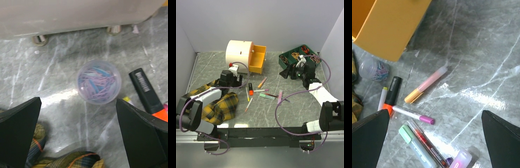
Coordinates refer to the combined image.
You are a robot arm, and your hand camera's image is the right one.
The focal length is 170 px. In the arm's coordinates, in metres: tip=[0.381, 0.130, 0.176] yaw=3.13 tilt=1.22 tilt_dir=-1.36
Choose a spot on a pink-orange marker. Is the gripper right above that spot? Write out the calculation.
Pink-orange marker: pixel (426, 84)
Spot straight below the gripper: (487, 126)
Error right in the picture ≈ -0.116 m
Error up in the picture ≈ 0.091 m
Picture right, in the arm's axes = (cos(yaw), sin(yaw)) = (cos(3.13), sin(3.13)) = (-1.000, 0.012)
Picture up, in the arm's axes = (-sin(yaw), cos(yaw)) = (-0.012, -1.000)
Move = error right × picture right + error up × picture up = -0.116 × (-1.000, 0.012) + 0.091 × (-0.012, -1.000) = (0.115, -0.092) m
New position = tip + move = (0.381, 0.130) + (0.115, -0.092) = (0.496, 0.038) m
Distance to move = √(0.115² + (-0.092)²) = 0.147 m
Lined up (within 0.02 m)? 0.147 ≥ 0.02, so no
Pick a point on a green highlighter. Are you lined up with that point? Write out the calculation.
Green highlighter: pixel (417, 149)
Spot straight below the gripper: (487, 126)
Error right in the picture ≈ -0.142 m
Error up in the picture ≈ -0.040 m
Picture right, in the arm's axes = (cos(yaw), sin(yaw)) = (cos(3.13), sin(3.13)) = (-1.000, 0.012)
Picture up, in the arm's axes = (-sin(yaw), cos(yaw)) = (-0.012, -1.000)
Move = error right × picture right + error up × picture up = -0.142 × (-1.000, 0.012) + (-0.040) × (-0.012, -1.000) = (0.142, 0.038) m
New position = tip + move = (0.381, 0.130) + (0.142, 0.038) = (0.523, 0.168) m
Distance to move = √(0.142² + 0.038²) = 0.147 m
Lined up (within 0.02 m)? 0.147 ≥ 0.02, so no
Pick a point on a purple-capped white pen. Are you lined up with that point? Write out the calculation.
Purple-capped white pen: pixel (414, 114)
Spot straight below the gripper: (487, 126)
Error right in the picture ≈ -0.154 m
Error up in the picture ≈ 0.031 m
Picture right, in the arm's axes = (cos(yaw), sin(yaw)) = (cos(3.13), sin(3.13)) = (-1.000, 0.012)
Picture up, in the arm's axes = (-sin(yaw), cos(yaw)) = (-0.012, -1.000)
Move = error right × picture right + error up × picture up = -0.154 × (-1.000, 0.012) + 0.031 × (-0.012, -1.000) = (0.154, -0.033) m
New position = tip + move = (0.381, 0.130) + (0.154, -0.033) = (0.535, 0.097) m
Distance to move = √(0.154² + (-0.033)²) = 0.157 m
Lined up (within 0.02 m)? 0.157 ≥ 0.02, so no
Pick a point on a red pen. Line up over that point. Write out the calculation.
Red pen: pixel (428, 146)
Spot straight below the gripper: (487, 126)
Error right in the picture ≈ -0.118 m
Error up in the picture ≈ -0.035 m
Picture right, in the arm's axes = (cos(yaw), sin(yaw)) = (cos(3.13), sin(3.13)) = (-1.000, 0.012)
Picture up, in the arm's axes = (-sin(yaw), cos(yaw)) = (-0.012, -1.000)
Move = error right × picture right + error up × picture up = -0.118 × (-1.000, 0.012) + (-0.035) × (-0.012, -1.000) = (0.118, 0.034) m
New position = tip + move = (0.381, 0.130) + (0.118, 0.034) = (0.499, 0.164) m
Distance to move = √(0.118² + 0.034²) = 0.123 m
Lined up before the move (within 0.02 m)? 0.123 ≥ 0.02, so no
